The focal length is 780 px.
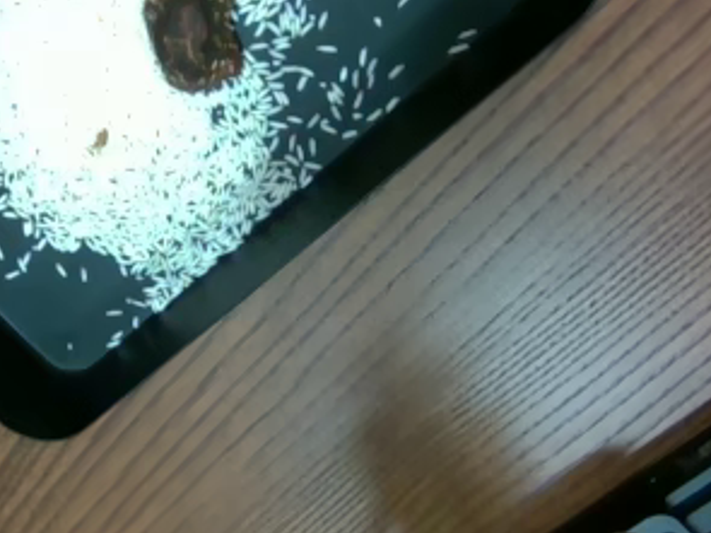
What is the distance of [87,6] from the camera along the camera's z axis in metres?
0.276

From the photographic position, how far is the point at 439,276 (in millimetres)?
327

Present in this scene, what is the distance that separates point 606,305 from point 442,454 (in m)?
0.093

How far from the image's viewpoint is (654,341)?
0.344 meters

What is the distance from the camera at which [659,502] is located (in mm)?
349

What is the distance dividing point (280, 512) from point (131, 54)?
0.702 feet

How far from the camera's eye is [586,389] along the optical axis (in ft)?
1.147

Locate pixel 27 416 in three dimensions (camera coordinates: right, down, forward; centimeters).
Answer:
(-13.3, 6.1, 30.0)

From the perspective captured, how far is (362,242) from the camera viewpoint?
0.320 metres

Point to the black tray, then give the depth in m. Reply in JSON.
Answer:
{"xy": [150, 124], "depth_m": 0.292}

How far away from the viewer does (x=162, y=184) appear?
0.987 ft

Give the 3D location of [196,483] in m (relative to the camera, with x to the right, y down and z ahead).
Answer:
(-0.074, 0.100, 0.353)

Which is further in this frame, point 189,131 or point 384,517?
point 384,517

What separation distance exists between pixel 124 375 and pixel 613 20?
228 mm

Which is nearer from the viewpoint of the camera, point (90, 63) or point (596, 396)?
point (90, 63)

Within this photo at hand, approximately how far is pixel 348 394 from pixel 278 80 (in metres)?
0.136

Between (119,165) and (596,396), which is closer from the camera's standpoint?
(119,165)

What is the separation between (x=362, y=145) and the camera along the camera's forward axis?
0.302 m
